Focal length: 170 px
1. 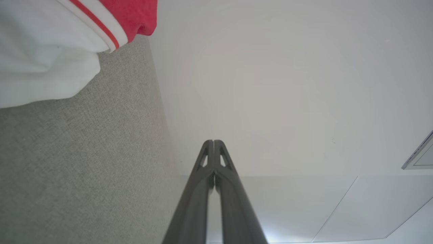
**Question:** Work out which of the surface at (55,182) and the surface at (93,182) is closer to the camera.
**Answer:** the surface at (55,182)

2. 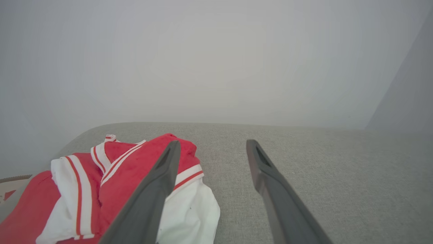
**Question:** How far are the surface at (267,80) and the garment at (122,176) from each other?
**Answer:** 19.9 in

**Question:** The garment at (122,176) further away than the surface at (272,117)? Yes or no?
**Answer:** no

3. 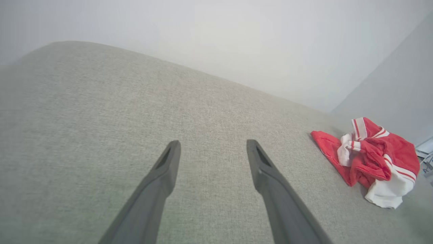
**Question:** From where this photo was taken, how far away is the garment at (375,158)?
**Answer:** 10.6 in

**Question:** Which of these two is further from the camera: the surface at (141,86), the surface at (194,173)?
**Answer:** the surface at (141,86)

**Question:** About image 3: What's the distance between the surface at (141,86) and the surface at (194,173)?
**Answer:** 7.0 in

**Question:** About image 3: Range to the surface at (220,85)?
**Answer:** 14.9 in

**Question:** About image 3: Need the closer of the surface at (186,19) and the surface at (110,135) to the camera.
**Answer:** the surface at (110,135)

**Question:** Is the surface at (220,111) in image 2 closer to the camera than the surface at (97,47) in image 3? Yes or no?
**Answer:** no

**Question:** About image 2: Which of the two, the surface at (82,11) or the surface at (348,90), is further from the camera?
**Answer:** the surface at (348,90)

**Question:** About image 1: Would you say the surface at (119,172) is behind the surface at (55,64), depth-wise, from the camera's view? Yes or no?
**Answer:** yes

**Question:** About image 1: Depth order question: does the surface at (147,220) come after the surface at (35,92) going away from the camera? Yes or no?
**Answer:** yes

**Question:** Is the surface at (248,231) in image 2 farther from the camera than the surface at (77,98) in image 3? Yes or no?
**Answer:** no

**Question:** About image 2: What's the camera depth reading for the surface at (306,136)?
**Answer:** 14.9 in

